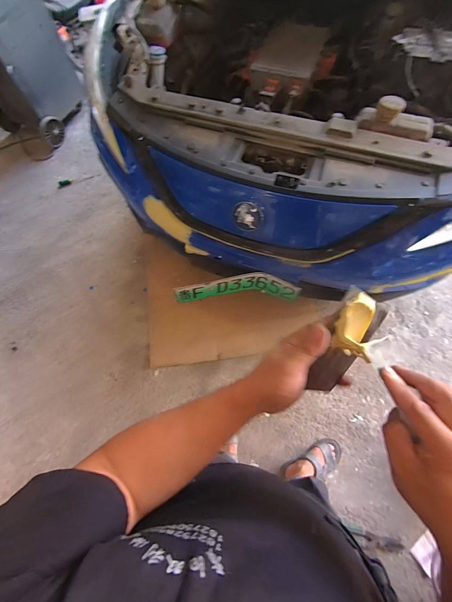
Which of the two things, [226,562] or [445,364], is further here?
[445,364]

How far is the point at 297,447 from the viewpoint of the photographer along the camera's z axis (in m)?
1.245

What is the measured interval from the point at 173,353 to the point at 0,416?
843 millimetres

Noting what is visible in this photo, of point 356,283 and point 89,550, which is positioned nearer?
point 89,550

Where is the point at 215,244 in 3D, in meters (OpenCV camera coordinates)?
(-0.040, -0.214, 0.995)

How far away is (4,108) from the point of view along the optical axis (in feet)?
5.980

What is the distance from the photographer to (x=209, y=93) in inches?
48.67

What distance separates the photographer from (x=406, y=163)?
29.72 inches

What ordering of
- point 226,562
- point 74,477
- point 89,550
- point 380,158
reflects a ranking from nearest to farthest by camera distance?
point 89,550 → point 226,562 → point 74,477 → point 380,158

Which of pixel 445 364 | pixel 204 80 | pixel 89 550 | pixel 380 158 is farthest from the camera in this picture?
pixel 445 364

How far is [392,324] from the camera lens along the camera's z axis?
144.1 cm

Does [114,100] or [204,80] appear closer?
[114,100]

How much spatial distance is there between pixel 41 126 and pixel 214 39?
1.498 meters

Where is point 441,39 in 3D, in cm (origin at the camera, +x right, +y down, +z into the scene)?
(68.0, -83.0, 84.0)

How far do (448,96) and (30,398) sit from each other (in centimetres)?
207.1

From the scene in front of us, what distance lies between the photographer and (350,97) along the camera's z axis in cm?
93.1

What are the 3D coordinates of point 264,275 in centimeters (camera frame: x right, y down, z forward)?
(14.2, -10.2, 102.5)

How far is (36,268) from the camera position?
5.263 feet

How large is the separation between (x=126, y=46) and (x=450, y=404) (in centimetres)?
139.3

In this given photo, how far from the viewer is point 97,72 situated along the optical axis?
915 mm

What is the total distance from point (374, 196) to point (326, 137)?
0.221 metres

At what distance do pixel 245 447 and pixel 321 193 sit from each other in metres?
1.073

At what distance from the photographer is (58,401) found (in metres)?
1.300
